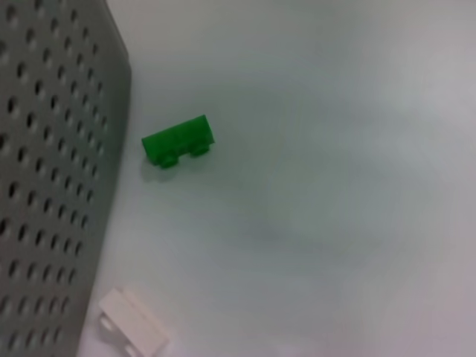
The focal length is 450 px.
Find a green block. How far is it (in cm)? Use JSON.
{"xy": [179, 140], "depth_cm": 20.5}
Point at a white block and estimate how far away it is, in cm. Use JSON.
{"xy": [134, 332], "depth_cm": 18.7}
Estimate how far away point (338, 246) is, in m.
0.204
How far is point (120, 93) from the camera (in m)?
0.200
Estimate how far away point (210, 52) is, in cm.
23.2
